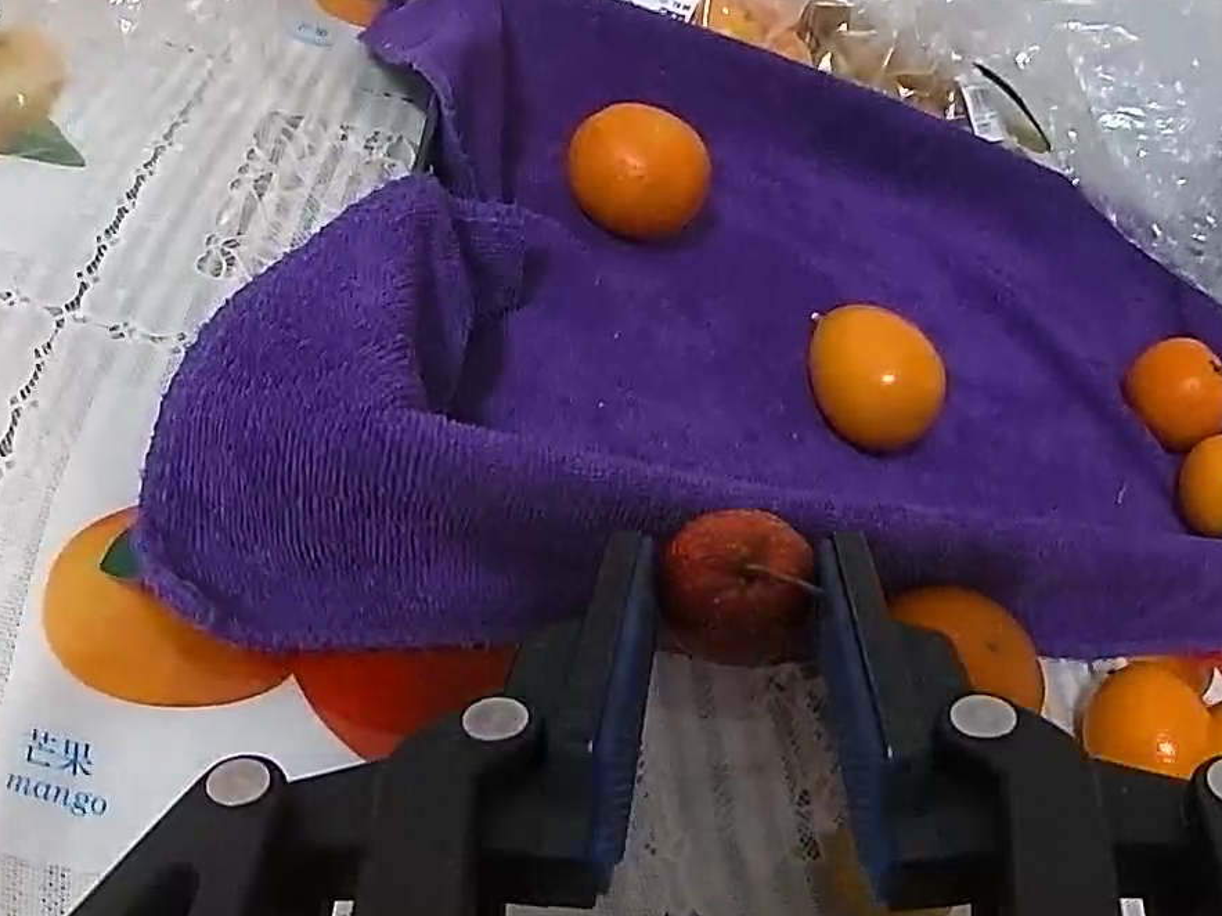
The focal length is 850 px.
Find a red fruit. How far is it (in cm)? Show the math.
Position in the image: (735, 580)
Edge pixels: (736, 509), (736, 663)
Size in the image = 663 − 509 = 154 px
Real size ≈ 2.2 cm
Depth = focal length × real size / size in the image = 850 × 2.2 / 154 = 12.1 cm
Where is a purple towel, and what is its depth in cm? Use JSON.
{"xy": [404, 437], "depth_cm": 11.7}
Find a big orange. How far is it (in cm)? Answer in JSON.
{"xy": [1143, 718], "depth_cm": 15.9}
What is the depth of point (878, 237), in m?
0.305
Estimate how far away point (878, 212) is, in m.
0.319
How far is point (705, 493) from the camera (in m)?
0.137
